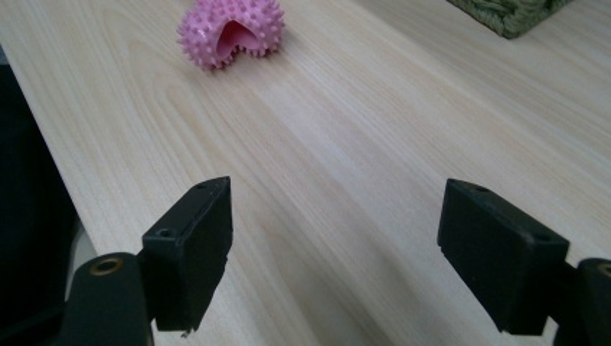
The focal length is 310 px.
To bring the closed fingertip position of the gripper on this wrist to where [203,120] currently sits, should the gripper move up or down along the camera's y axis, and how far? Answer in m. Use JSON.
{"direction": "up", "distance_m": 0.035}

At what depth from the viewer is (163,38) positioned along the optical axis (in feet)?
0.653

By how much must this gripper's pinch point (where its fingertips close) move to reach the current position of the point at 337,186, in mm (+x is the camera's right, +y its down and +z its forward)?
(7, 0, 35)

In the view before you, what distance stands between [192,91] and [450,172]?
144 mm

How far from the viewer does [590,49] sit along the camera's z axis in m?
0.171

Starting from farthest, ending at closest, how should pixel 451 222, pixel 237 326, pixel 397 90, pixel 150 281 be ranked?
pixel 397 90 > pixel 237 326 > pixel 451 222 > pixel 150 281

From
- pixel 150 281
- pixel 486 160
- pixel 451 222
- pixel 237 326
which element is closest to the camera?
pixel 150 281

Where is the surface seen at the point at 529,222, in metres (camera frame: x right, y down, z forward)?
(0.050, 0.011, 0.069)

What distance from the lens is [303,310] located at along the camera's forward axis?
125 mm

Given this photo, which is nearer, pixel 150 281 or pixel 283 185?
pixel 150 281

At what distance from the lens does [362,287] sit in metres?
0.128

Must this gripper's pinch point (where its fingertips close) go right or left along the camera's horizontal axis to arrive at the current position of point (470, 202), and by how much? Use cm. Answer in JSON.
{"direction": "right", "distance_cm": 3.5}

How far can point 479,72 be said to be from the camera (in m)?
0.170

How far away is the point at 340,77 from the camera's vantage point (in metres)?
0.175

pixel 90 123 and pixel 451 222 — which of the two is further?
pixel 90 123

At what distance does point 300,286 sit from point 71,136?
14.9 centimetres

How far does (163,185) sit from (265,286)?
0.234ft

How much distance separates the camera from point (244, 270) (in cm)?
13.4

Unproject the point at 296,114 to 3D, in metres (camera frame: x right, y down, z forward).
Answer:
(-0.005, -0.031, 0.166)

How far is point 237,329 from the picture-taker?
12.4cm

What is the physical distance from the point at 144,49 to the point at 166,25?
2.3cm

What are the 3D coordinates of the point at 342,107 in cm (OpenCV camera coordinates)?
(2.0, -3.5, 16.6)

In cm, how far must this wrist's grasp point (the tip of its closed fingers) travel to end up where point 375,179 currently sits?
4.3

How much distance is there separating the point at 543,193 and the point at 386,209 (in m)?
0.071

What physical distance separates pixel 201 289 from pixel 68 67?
0.197m

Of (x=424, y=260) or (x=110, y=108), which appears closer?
(x=424, y=260)

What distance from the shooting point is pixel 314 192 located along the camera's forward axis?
0.147 m
